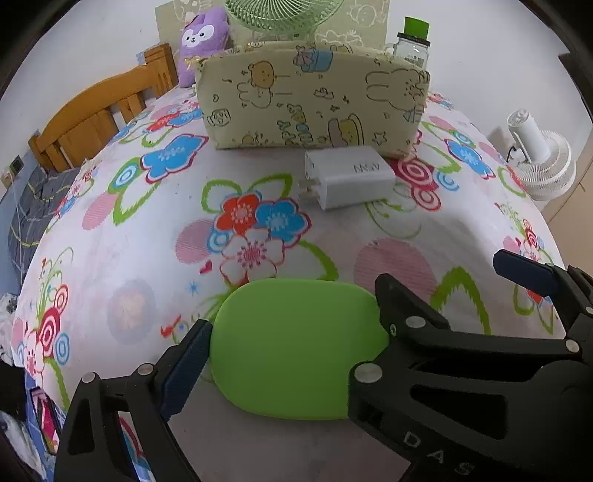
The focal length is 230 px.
I want to know how far the surface at <312, 214> is from the surface at <198, 122>. In cm, please. Leave out the unit.
=> 23.4
Is the surface at <258, 234> further back in the scene than the surface at <230, 392>? Yes or no?
=> yes
Which has more distance from the camera: the surface at <239, 192> or the surface at <128, 280>?
=> surface at <239, 192>
Tell me how far into the scene the surface at <198, 122> sits, measured from the camera. In cm, please. Leave out the unit.
=> 24.9
